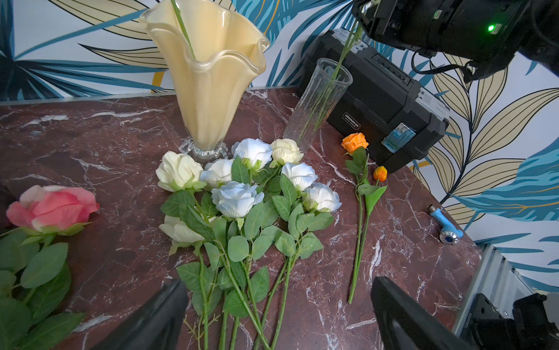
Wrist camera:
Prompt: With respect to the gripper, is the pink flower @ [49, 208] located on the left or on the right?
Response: left

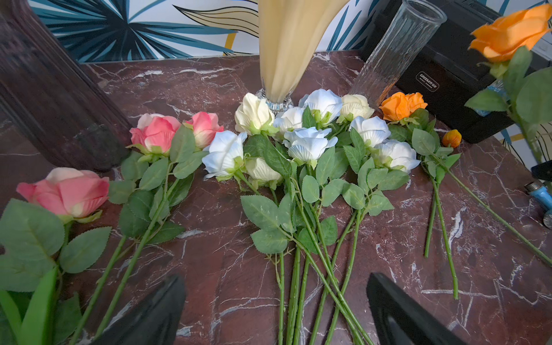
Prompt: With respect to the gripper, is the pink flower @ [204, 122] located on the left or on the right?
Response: left

